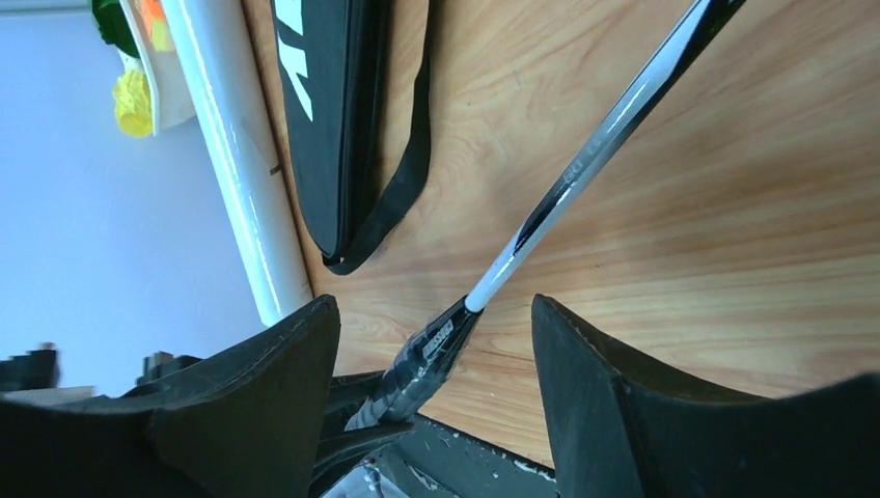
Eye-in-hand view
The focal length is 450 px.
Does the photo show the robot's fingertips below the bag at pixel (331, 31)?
yes

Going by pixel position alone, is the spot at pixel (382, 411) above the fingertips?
no

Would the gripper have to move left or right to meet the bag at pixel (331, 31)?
left

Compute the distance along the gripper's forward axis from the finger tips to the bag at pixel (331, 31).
15.0 cm

